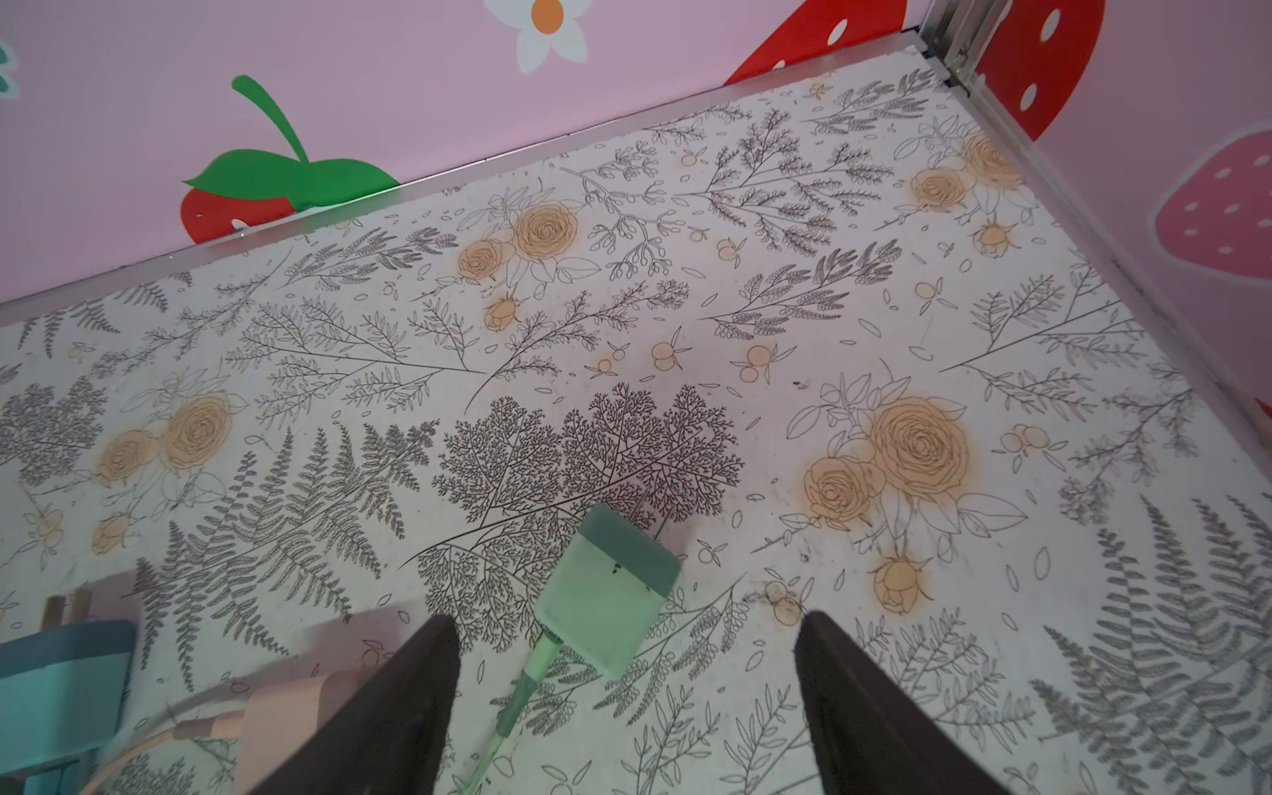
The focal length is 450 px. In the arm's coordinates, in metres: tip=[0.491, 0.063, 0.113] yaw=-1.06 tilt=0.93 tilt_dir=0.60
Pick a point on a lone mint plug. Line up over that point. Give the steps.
Lone mint plug: at (606, 597)
Going straight down, the gripper lands at: (659, 636)
Gap right in the image ≈ -0.018 m
Gap up in the image ≈ 0.012 m
Image right, in the arm's axes = (cos(yaw), sin(yaw)) = (cos(-1.06), sin(-1.06)) = (0.489, -0.872)
Image up, in the arm's axes = (-sin(yaw), cos(yaw)) = (0.872, 0.489)
Move = gap right × image right + gap up × image up = -0.018 × (0.489, -0.872) + 0.012 × (0.872, 0.489) = (0.002, 0.022) m
New position = tip + move = (0.491, 0.063) + (0.002, 0.022) = (0.493, 0.085) m
Distance to move = √(0.002² + 0.022²) = 0.022 m
Already lined up (within 0.02 m)? 0.022 ≥ 0.02, so no
